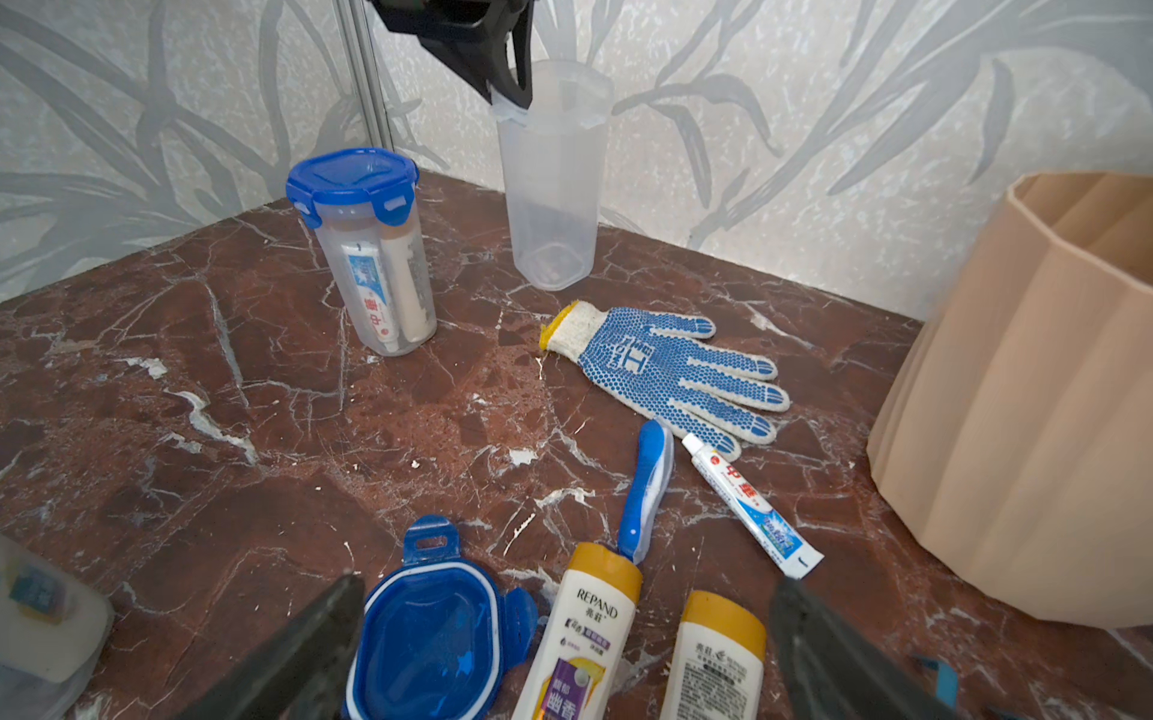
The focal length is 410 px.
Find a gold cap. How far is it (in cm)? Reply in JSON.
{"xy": [594, 561], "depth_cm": 23.1}
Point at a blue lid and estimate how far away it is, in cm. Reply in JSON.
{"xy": [354, 176], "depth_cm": 29.2}
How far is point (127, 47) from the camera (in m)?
0.468
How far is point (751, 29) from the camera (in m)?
0.424
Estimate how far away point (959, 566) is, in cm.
24.8
